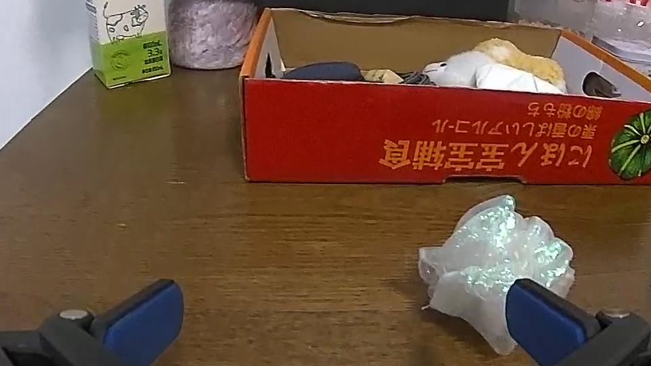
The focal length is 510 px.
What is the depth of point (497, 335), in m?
0.191
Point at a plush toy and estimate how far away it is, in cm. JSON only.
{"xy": [500, 50], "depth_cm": 45.8}
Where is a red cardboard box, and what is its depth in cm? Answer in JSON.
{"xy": [304, 130], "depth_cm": 30.7}
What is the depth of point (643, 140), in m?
0.331
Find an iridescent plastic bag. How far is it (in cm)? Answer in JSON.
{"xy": [496, 246], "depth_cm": 19.3}
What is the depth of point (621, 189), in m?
0.346
